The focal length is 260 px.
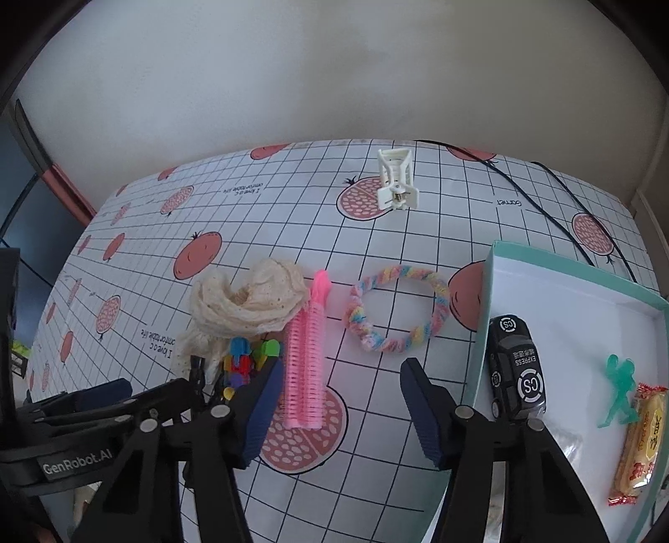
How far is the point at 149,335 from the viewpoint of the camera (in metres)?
0.218

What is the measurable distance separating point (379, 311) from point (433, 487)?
12.8cm

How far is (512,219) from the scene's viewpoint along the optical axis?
0.647 ft

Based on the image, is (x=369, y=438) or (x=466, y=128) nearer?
(x=369, y=438)

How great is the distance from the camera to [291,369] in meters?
0.149

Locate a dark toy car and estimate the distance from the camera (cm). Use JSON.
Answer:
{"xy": [517, 368], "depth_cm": 11.3}

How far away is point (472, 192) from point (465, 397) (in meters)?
0.197

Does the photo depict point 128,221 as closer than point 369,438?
No

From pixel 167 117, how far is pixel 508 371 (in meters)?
0.729

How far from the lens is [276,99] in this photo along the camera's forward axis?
342 mm

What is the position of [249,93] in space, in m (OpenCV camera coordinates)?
(-0.159, -0.358, 0.333)

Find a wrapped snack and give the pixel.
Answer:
[640,443]

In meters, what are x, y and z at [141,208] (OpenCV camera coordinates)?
(-0.400, -0.173, 0.384)

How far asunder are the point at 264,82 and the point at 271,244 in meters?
0.327

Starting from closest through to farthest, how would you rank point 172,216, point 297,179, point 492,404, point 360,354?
point 492,404, point 360,354, point 297,179, point 172,216

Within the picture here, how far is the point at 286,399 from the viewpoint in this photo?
14.2cm

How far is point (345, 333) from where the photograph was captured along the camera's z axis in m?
0.180

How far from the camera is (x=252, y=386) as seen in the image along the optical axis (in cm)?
9.0

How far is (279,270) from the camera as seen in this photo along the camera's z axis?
17.3 cm

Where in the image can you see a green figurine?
(621, 389)
